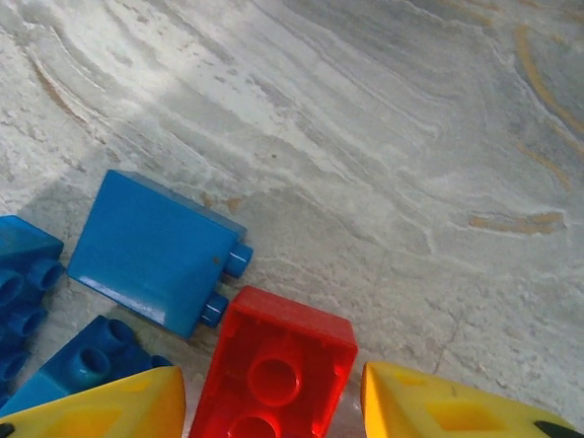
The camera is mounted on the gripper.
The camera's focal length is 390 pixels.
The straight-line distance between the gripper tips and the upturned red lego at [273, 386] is 0.2 cm.
